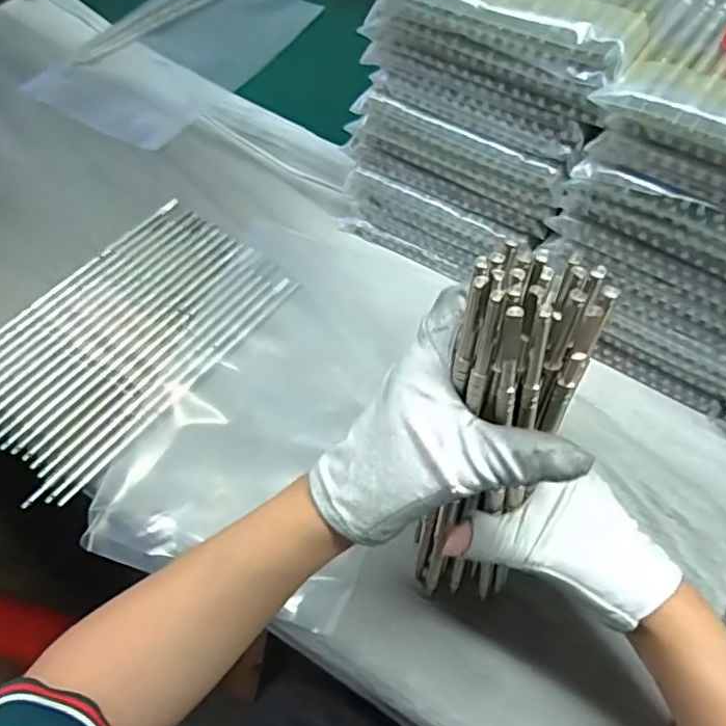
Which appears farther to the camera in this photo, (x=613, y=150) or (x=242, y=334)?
(x=242, y=334)

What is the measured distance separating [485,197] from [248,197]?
0.786ft

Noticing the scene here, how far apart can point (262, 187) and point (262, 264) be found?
105mm

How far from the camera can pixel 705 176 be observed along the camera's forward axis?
0.38 metres

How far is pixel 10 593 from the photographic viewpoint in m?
0.75

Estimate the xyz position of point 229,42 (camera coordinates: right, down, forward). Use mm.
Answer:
(-159, -376, 751)

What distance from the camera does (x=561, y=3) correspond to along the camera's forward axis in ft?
1.32

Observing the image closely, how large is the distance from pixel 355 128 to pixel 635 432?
340mm

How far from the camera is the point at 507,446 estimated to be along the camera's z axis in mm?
238

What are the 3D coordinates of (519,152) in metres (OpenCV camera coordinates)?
(0.112, -0.150, 0.460)

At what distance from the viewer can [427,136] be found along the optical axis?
0.49 meters

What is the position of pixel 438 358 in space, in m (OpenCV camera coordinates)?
(0.031, -0.001, 0.258)

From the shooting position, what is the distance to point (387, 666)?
385 mm

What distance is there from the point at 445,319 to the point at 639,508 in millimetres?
279

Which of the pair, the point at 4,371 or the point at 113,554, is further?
the point at 4,371

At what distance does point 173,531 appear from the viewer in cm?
39.6

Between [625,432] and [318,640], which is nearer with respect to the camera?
[318,640]

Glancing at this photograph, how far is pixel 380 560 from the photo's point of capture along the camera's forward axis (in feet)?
1.37

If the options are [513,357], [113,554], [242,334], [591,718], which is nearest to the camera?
[513,357]

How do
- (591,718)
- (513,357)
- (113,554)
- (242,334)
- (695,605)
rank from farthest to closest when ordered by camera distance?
1. (242,334)
2. (113,554)
3. (591,718)
4. (695,605)
5. (513,357)

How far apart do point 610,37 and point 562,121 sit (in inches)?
2.30

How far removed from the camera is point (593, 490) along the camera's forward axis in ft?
1.03

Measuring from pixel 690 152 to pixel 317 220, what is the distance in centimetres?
33.0
